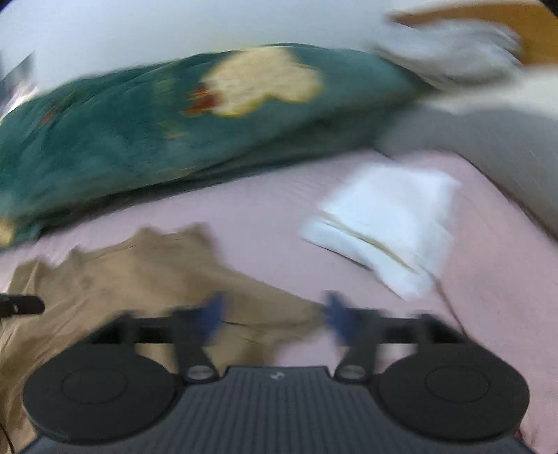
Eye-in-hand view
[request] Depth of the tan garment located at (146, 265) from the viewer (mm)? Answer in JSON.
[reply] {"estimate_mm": 288}
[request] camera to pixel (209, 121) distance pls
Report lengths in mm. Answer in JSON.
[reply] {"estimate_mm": 441}
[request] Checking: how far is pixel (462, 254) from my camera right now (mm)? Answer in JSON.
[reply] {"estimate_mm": 194}
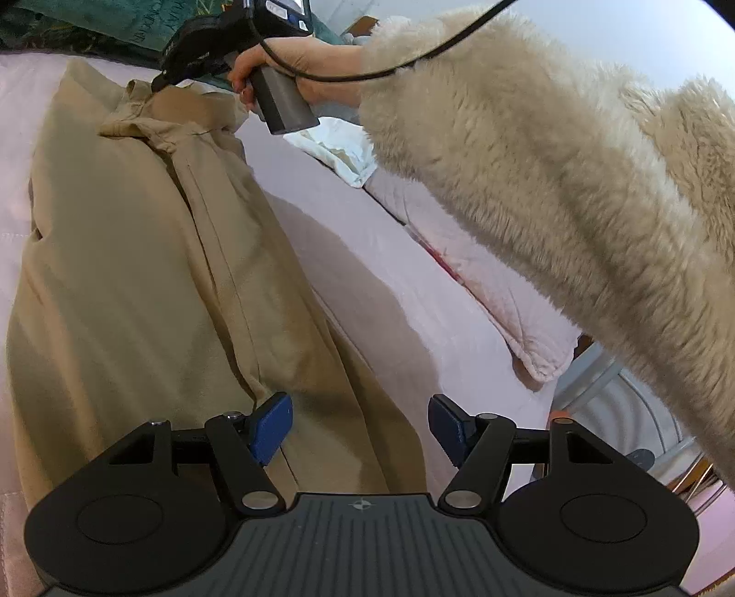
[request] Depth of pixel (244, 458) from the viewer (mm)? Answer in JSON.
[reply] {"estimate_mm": 75}
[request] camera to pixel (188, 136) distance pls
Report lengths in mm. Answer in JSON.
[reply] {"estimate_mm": 235}
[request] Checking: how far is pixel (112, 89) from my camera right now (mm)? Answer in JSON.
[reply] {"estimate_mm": 227}
